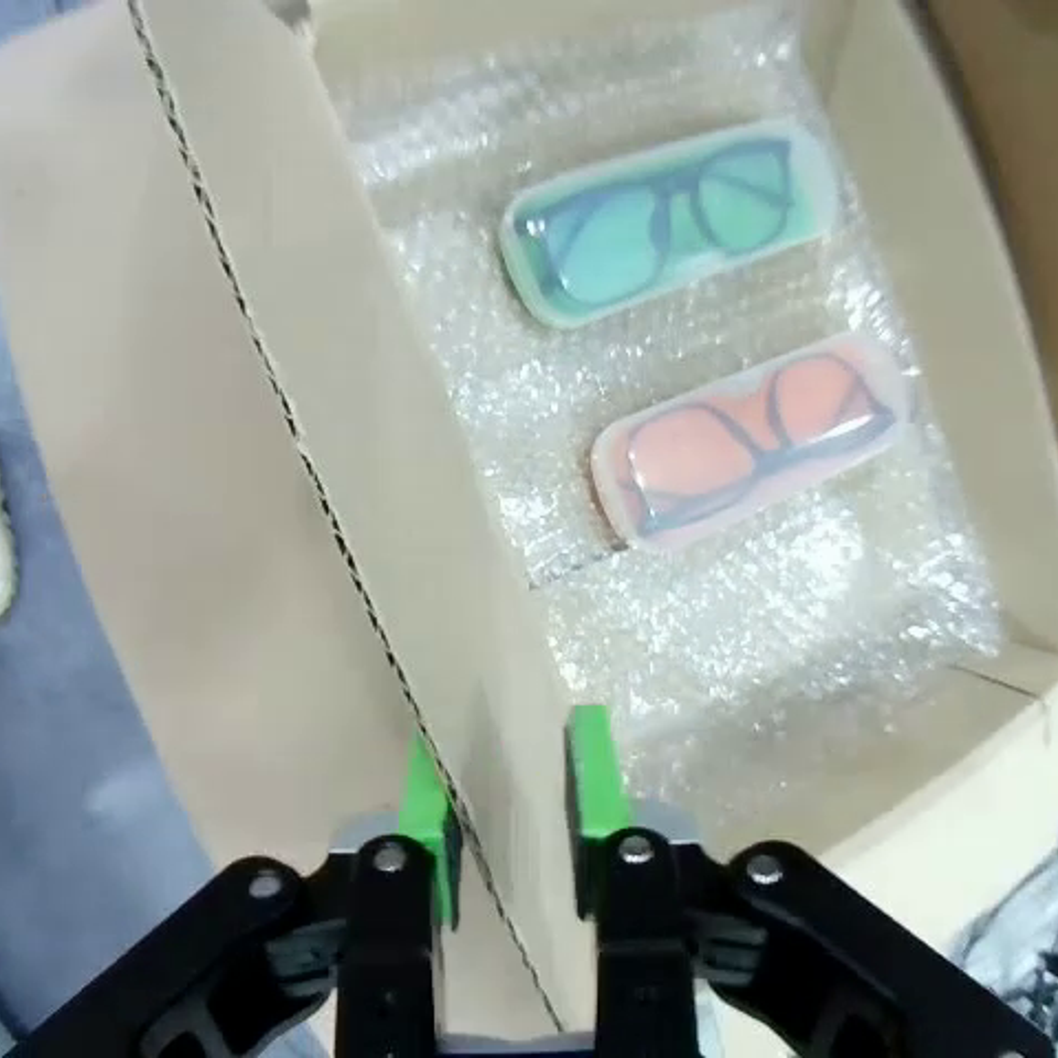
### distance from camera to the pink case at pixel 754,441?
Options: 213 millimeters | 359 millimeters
359 millimeters

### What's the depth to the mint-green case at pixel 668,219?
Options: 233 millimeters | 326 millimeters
326 millimeters

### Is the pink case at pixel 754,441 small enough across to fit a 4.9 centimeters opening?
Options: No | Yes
No

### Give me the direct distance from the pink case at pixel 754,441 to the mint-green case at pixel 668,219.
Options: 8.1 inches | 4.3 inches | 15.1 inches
4.3 inches

